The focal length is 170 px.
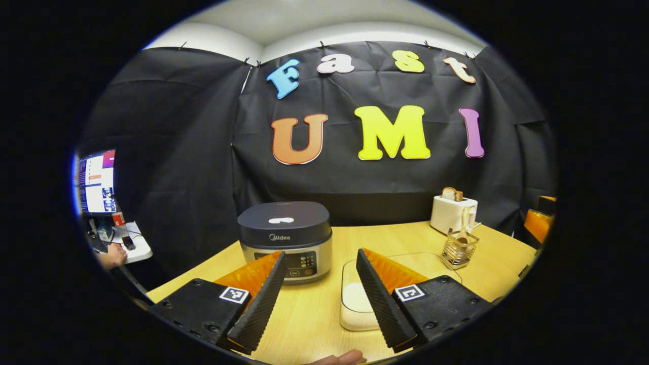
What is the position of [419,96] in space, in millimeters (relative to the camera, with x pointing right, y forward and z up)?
(461, 561, 483)

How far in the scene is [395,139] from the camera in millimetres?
627

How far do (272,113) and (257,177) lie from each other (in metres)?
0.42

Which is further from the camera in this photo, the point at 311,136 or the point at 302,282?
the point at 311,136

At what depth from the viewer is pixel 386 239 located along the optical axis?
0.54m

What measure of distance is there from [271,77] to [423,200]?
1225 millimetres

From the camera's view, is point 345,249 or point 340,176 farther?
point 340,176

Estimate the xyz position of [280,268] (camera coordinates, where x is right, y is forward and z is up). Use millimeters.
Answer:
(-36, 113, -80)

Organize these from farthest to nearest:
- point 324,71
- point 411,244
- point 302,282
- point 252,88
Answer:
1. point 252,88
2. point 324,71
3. point 411,244
4. point 302,282

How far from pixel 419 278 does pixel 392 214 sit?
676 millimetres

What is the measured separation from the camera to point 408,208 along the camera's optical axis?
67.1 cm

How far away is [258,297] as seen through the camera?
2.48 inches

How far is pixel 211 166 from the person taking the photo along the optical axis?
2.411 ft

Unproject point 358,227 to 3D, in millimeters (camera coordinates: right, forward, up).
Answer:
(163, 713, -228)

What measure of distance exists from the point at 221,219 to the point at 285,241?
72.7 centimetres

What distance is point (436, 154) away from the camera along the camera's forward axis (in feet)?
1.88

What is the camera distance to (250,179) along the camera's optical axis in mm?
833

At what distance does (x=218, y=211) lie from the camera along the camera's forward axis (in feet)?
2.48

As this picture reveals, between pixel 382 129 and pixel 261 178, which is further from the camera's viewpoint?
pixel 261 178

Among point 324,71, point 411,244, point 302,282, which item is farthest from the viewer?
point 324,71

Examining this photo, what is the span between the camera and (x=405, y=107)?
1.932 ft

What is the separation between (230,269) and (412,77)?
115.9 cm

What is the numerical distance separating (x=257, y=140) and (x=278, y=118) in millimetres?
181
